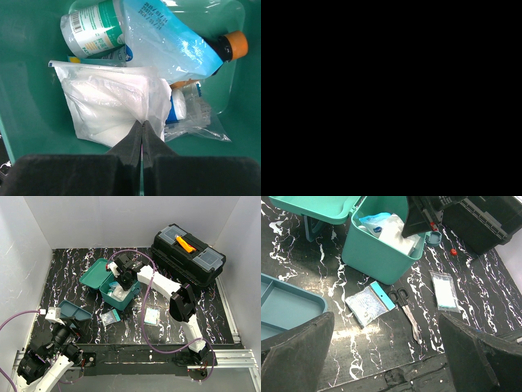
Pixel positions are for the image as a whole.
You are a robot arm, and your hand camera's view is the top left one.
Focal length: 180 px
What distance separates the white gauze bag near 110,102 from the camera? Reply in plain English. It's roughly 15.0 cm from the lens.
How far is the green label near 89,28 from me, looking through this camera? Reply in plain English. Around 16.6 cm.
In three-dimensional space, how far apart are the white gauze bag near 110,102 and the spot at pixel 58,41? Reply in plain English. Best guess: 9.2 cm.
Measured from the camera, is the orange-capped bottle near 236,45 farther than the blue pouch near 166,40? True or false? True
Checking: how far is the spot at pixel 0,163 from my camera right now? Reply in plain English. Looks like 30.2 cm.
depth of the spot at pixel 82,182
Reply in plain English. Estimated at 3.0 cm.
